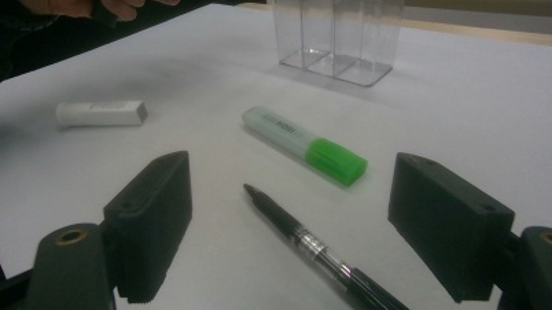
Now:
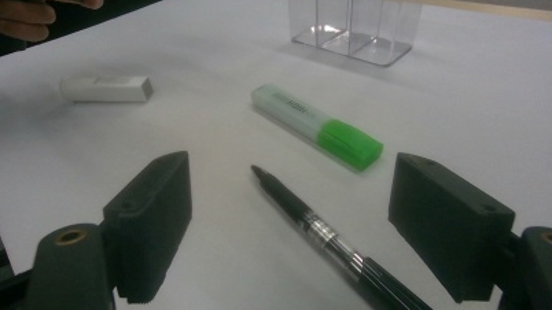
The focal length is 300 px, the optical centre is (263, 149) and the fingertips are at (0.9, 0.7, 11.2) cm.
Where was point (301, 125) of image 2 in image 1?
[290, 144]
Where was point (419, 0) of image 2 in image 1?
[396, 23]
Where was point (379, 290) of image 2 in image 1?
[367, 299]
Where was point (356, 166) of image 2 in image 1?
[343, 182]
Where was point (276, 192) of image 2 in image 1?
[268, 209]
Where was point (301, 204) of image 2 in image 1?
[292, 219]
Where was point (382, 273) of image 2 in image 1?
[369, 283]
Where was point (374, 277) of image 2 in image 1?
[361, 287]
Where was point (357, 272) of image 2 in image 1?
[346, 282]
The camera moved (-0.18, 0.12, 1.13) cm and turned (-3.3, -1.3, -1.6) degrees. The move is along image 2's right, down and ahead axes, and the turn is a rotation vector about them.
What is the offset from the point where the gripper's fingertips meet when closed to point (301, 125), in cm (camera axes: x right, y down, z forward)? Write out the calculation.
Match in image 1: (290, 144)
Lens distortion: small
Without the rotation = (290, 144) rotated by (3.3, 1.3, 1.6) degrees = (297, 128)
Shift in x = 297 - 301 = -4 px, too small to triangulate
Estimated depth: about 22.7 cm
Right of the camera = (x - centre x) * depth / focal length = (301 - 263) * 22.7 / 300 = 2.9 cm
Down from the camera = (y - centre y) * depth / focal length = (125 - 149) * 22.7 / 300 = -1.8 cm
Offset = (right, down, depth) - fingertips = (2.9, -1.8, 22.7) - (0.9, 0.7, 11.2) = (2.0, -2.5, 11.5) cm
Between the fingers? no
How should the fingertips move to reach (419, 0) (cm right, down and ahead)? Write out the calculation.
Match in image 1: (396, 23)
Lens distortion: small
Without the rotation = (396, 23) rotated by (3.3, 1.3, 1.6) degrees = (412, 5)
Shift in x = 412 - 419 = -7 px, too small to triangulate
Estimated depth: about 27.7 cm
Right of the camera: about 14.6 cm
Down from the camera: about -13.9 cm
Offset = (right, down, depth) - fingertips = (14.6, -13.9, 27.7) - (0.9, 0.7, 11.2) = (13.7, -14.6, 16.5) cm
Between the fingers? no
